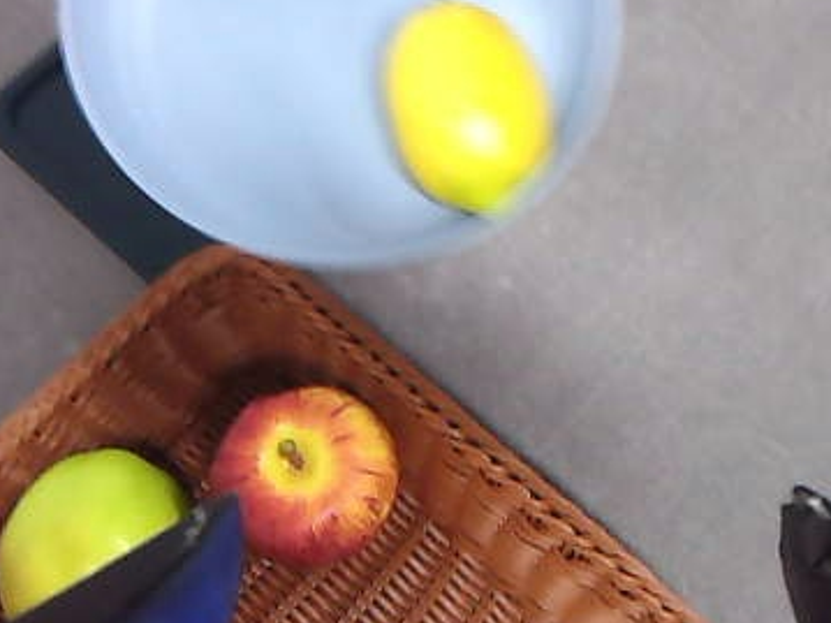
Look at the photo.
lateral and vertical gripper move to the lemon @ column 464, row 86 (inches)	0.6 left and 0.9 up
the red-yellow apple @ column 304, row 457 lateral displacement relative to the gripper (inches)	3.2 left
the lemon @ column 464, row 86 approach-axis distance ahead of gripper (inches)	8.7
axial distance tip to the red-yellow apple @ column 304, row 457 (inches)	9.7
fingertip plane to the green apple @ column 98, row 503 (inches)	9.4
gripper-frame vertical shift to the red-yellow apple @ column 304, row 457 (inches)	4.8 down
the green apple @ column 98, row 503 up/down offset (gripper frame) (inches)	5.4 down
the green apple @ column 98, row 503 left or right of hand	left
